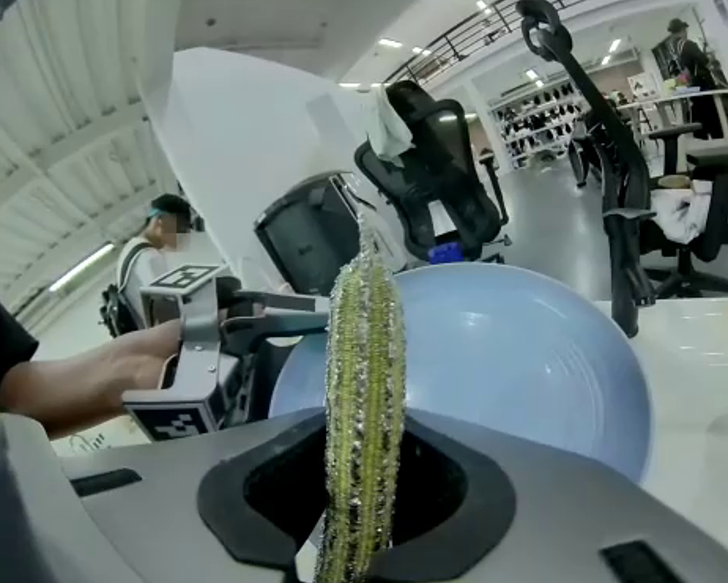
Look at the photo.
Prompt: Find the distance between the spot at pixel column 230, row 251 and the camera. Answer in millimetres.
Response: 1428

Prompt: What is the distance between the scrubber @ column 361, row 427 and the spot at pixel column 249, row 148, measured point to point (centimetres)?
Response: 210.4

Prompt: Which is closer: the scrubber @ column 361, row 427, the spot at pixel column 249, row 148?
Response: scrubber @ column 361, row 427

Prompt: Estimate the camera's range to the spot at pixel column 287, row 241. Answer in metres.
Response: 1.410

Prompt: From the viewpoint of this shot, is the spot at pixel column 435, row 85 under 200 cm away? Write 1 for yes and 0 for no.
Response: 0

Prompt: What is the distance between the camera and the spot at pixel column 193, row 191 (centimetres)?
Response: 129.3

